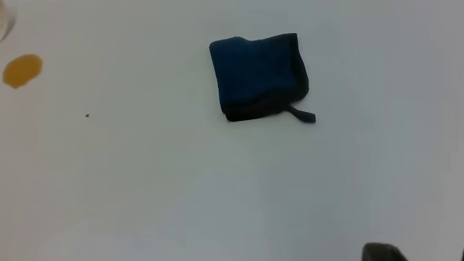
If the arm carries something sideways from the rag to the stain, which direction does it move across the picture, right or left?
A. right B. left
Answer:
B. left
Which side of the rag is the inner side, facing the stain, in the image, left or right?
A. left B. right
Answer:
A. left
